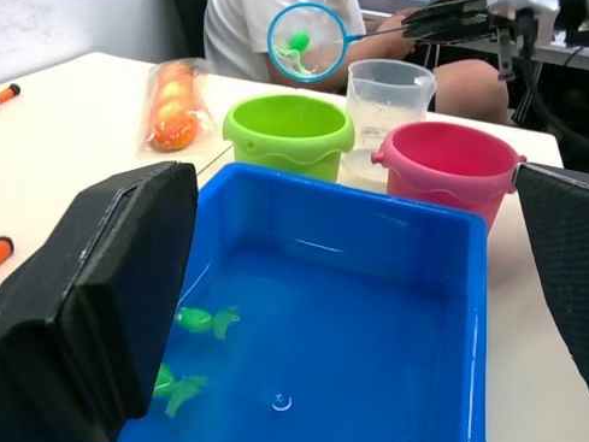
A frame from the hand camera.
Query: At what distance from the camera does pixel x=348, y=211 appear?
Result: 330 millimetres
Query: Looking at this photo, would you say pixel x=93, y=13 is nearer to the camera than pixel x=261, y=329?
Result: no
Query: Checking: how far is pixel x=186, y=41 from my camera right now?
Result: 979 millimetres
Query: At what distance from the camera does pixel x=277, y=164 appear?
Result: 365 millimetres
